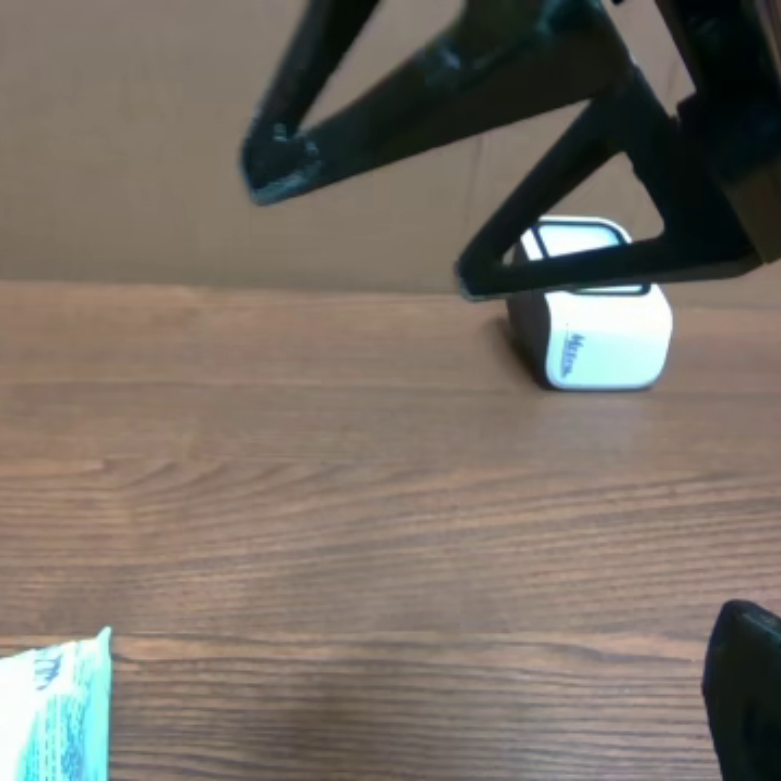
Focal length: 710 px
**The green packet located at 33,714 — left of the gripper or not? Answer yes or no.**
yes

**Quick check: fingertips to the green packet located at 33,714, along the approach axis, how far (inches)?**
3.5 in

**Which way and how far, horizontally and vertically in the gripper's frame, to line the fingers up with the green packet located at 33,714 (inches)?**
left: 3.7 in; down: 4.9 in

